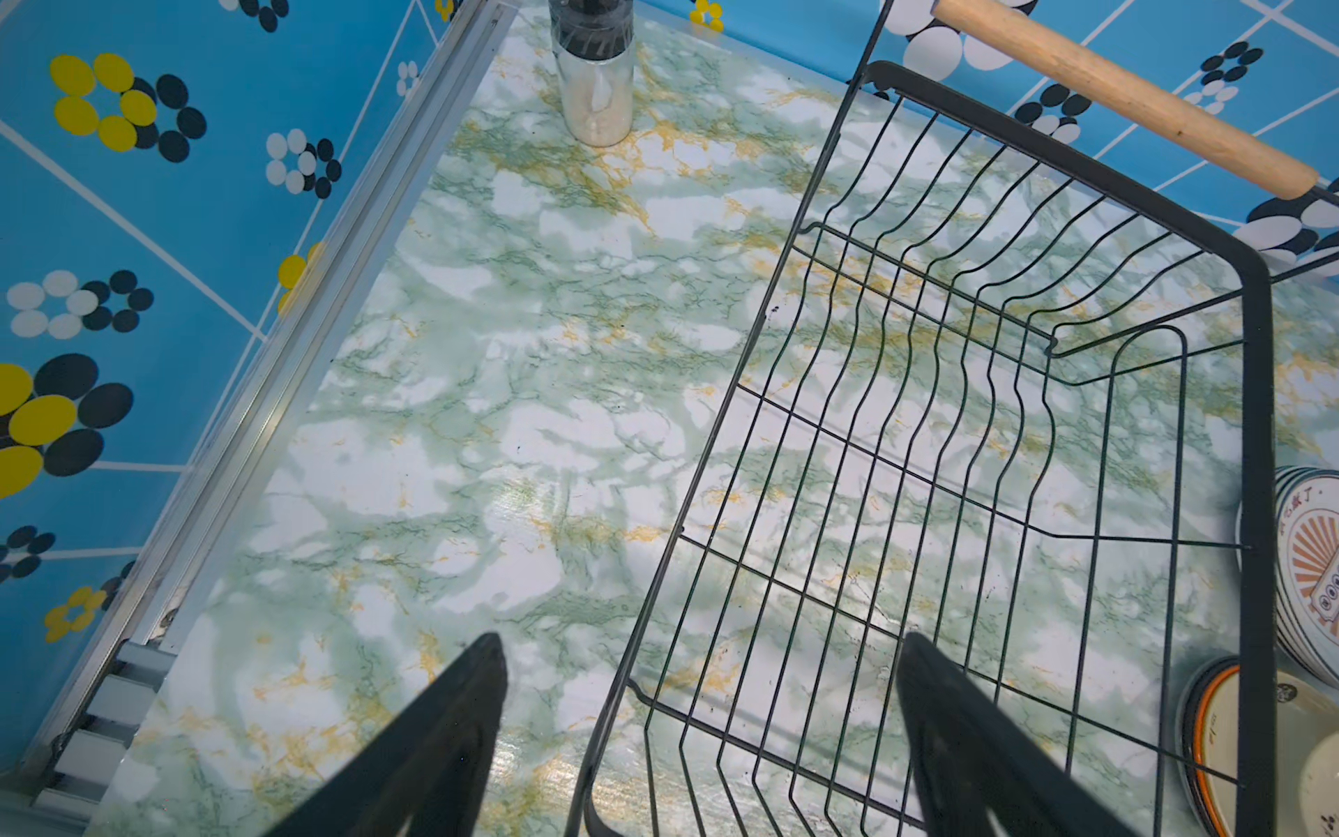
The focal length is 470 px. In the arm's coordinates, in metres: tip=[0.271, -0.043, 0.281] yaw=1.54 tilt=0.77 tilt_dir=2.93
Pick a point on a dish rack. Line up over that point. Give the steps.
Dish rack: pixel (987, 455)
Where the gripper would land: (630, 572)
Error right in the image ≈ 0.310 m
Error up in the image ≈ 0.086 m
Image right, in the arm's axes = (cos(yaw), sin(yaw)) = (cos(1.54), sin(1.54)) = (0.031, 1.000)
Image up, in the arm's axes = (-sin(yaw), cos(yaw)) = (-1.000, 0.031)
Move = error right × image right + error up × image up = 0.310 × (0.031, 1.000) + 0.086 × (-1.000, 0.031) = (-0.076, 0.313) m
Target = tip + move = (0.271, -0.043) + (-0.076, 0.313) = (0.195, 0.270) m
Length of the move = √((-0.076)² + 0.313²) = 0.322 m
Already lined up (within 0.02 m)? 0.322 ≥ 0.02, so no
